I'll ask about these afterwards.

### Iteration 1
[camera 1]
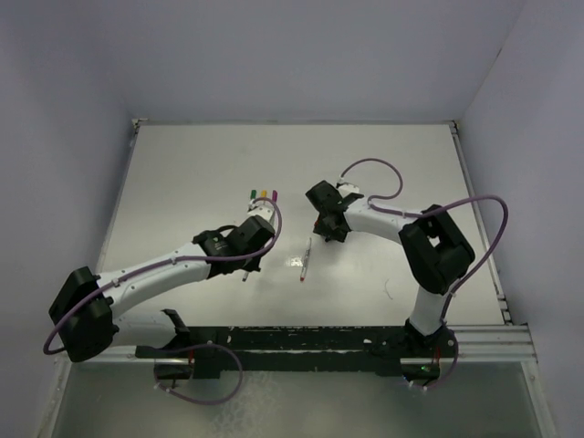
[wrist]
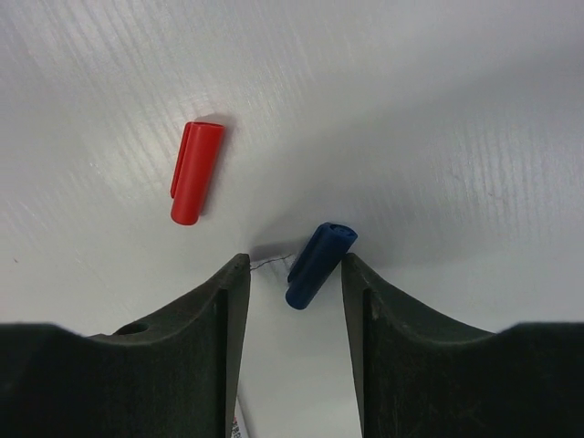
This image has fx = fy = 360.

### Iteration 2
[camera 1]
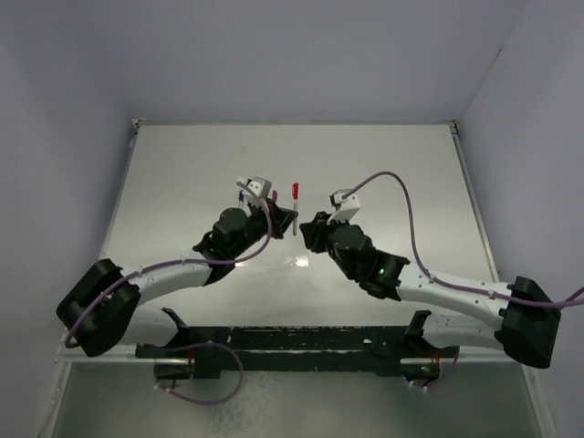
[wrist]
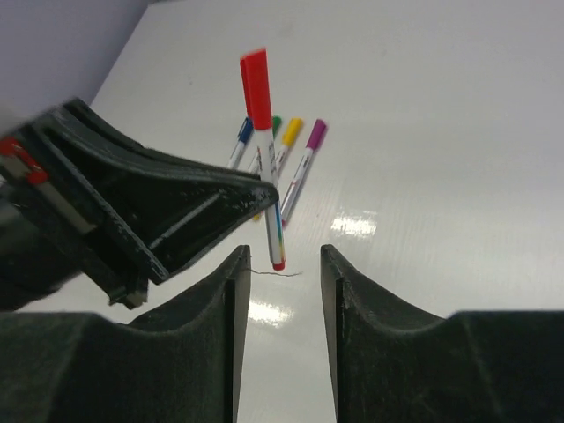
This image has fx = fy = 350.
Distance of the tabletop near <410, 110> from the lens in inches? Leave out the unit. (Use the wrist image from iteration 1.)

4.8

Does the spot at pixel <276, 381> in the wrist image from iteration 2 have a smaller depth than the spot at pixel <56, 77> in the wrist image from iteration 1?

no

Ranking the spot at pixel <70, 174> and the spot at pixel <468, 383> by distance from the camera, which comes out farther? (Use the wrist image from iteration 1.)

spot at pixel <70, 174>

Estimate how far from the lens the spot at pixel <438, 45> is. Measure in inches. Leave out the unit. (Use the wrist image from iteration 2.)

16.2

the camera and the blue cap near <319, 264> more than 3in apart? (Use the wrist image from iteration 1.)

yes

